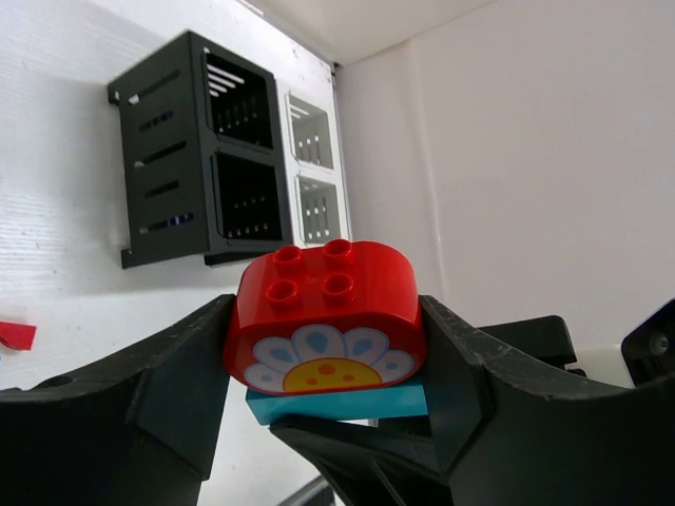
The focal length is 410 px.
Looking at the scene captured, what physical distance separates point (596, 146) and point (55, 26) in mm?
692

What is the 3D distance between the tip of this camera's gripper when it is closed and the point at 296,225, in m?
0.287

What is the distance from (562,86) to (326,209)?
43.9 centimetres

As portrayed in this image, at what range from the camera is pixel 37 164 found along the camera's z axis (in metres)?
0.350

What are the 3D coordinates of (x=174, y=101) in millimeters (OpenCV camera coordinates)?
(-143, -135, 352)

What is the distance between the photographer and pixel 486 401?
0.246 ft

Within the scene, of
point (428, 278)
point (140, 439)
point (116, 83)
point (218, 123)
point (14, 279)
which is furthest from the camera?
point (428, 278)

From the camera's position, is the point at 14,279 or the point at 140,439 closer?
the point at 140,439

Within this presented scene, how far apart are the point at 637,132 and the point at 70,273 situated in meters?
0.732

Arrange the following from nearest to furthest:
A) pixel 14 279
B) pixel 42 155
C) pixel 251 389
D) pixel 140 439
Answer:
pixel 140 439 < pixel 251 389 < pixel 14 279 < pixel 42 155

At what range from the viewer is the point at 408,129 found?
2.545ft

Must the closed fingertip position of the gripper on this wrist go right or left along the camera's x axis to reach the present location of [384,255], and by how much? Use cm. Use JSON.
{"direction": "right", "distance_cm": 2.0}

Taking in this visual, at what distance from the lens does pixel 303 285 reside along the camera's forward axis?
0.121 meters

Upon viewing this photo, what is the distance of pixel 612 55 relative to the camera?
1.982ft

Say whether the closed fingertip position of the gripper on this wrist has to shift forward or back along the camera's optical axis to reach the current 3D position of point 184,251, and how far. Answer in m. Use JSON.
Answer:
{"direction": "forward", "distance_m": 0.199}

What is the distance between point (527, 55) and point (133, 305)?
2.245 ft

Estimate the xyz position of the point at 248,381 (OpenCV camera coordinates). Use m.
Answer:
(-0.030, 0.040, 0.134)

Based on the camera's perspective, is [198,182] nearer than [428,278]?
Yes

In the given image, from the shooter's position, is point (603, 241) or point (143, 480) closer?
point (143, 480)

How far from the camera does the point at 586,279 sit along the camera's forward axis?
24.49 inches

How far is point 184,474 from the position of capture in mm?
98

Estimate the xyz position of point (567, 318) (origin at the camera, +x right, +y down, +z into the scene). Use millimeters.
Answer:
(353, 93, 635)

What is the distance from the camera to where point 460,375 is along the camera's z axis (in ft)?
0.299

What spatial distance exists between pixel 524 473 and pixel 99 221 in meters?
0.420

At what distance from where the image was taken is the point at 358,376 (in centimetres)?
13.4

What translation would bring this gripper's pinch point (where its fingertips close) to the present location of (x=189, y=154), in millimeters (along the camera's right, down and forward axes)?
(-120, -103, 193)

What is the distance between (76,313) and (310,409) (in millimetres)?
308
